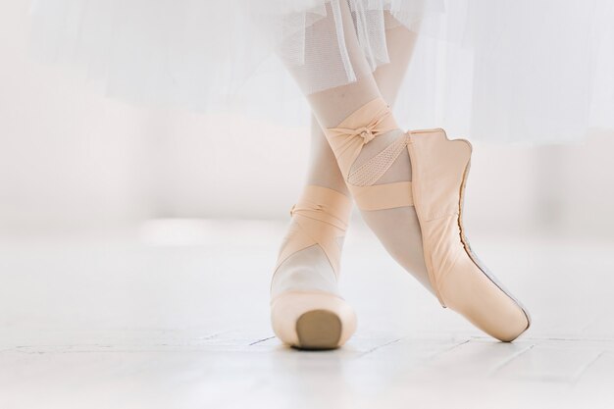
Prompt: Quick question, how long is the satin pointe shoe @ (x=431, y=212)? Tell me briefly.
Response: Around 0.28m long.

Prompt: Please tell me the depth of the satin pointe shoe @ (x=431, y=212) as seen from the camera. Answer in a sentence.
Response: The satin pointe shoe @ (x=431, y=212) sits about 1.47m away.

